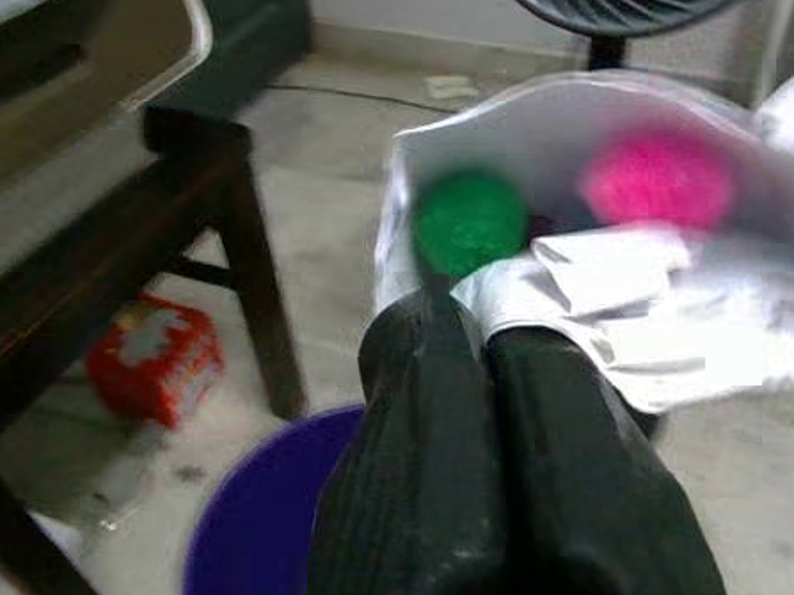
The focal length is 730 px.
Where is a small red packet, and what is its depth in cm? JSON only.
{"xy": [150, 357], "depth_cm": 90.3}
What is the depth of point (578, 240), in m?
0.11
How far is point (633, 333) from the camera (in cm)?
10.5
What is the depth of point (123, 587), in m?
0.81
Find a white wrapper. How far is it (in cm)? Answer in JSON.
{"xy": [688, 256], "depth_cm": 11.8}
